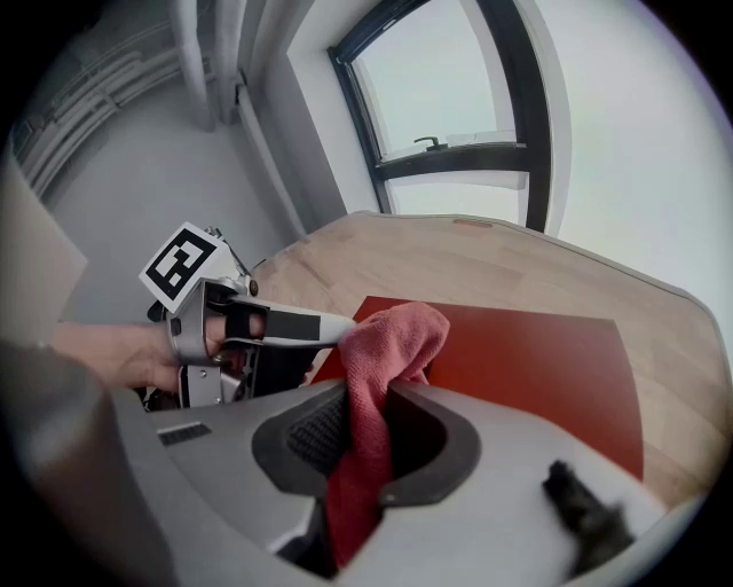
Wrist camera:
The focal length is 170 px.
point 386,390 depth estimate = 88 mm
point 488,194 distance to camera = 616 mm
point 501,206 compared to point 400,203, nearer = Point 501,206
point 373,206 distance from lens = 1112 mm
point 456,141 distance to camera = 588 mm
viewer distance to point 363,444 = 74 mm
